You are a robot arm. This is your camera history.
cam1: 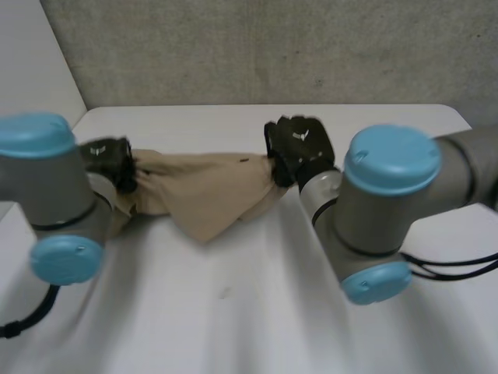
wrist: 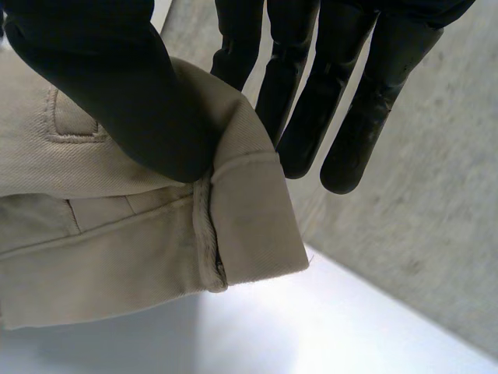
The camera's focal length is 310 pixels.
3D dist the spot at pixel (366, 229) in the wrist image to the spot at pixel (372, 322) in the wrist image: 19.4 centimeters
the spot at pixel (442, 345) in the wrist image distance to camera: 47.1 centimeters
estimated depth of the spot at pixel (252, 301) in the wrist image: 37.3 centimeters
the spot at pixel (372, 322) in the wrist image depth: 44.4 centimeters
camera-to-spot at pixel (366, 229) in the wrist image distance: 59.4 centimeters
